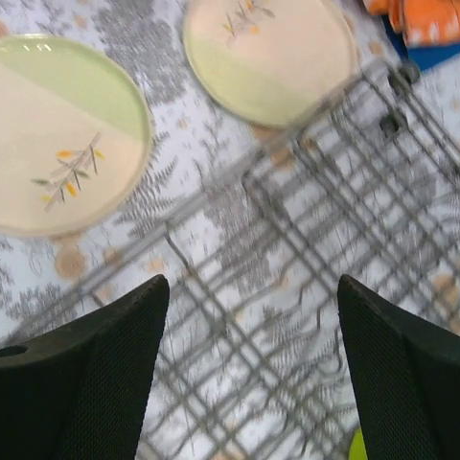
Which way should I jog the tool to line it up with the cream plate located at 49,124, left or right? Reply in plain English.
Pretty sure it's left.
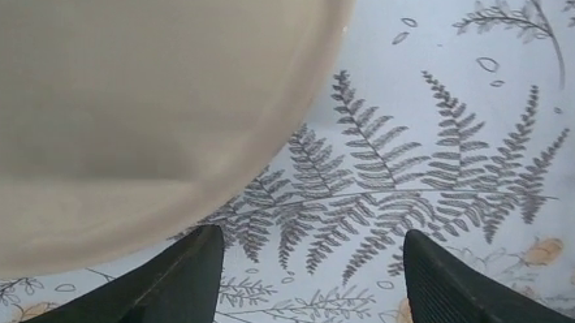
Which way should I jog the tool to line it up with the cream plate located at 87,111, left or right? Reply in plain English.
Pretty sure it's left.
